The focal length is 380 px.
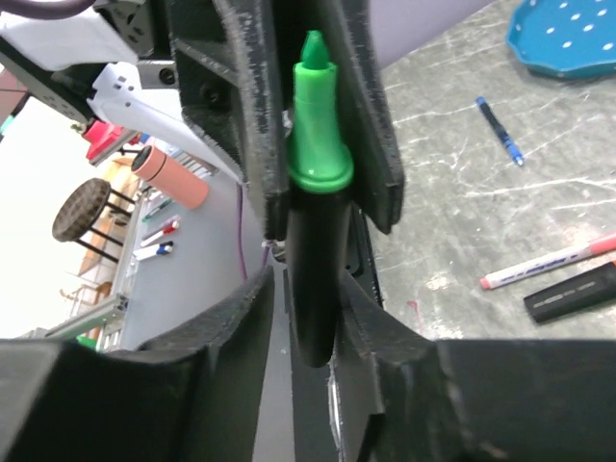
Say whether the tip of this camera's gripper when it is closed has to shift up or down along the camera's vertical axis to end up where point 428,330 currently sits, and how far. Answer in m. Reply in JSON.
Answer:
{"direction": "down", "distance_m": 0.081}

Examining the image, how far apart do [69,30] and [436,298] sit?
395 mm

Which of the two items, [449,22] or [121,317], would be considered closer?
[449,22]

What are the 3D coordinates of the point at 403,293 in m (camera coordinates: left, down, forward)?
(-0.095, 0.069, 0.406)

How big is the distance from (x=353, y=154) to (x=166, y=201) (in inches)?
32.24

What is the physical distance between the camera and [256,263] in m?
0.566

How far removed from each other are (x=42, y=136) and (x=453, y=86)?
7.979ft

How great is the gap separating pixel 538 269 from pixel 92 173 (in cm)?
255.9

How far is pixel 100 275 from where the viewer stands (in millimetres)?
2005

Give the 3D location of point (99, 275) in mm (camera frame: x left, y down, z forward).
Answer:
(1152, 250, 2007)

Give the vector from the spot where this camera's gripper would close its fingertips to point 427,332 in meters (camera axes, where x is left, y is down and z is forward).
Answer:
(-0.116, 0.083, 0.221)

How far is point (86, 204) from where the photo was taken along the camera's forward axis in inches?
63.35

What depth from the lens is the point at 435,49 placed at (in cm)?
57.1

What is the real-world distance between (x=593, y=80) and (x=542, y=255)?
0.210 metres

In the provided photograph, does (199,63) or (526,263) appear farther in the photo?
(526,263)

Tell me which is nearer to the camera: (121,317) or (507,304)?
(507,304)

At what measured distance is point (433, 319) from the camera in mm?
374

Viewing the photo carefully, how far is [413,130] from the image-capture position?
1.690 ft

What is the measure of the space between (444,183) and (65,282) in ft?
7.610

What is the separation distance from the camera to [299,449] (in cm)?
38.2

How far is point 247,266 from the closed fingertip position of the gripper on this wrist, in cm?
43.6

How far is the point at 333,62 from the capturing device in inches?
3.30

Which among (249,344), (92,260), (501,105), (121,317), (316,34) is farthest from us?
(92,260)

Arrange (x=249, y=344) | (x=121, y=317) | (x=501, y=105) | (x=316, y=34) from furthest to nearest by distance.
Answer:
1. (x=121, y=317)
2. (x=501, y=105)
3. (x=249, y=344)
4. (x=316, y=34)

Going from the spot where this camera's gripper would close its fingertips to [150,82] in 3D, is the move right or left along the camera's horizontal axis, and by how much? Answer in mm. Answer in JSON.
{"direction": "left", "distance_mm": 54}

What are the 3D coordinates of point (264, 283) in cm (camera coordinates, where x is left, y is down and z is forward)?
(1.6, 1.7, 12.1)

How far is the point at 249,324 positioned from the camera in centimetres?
9.3
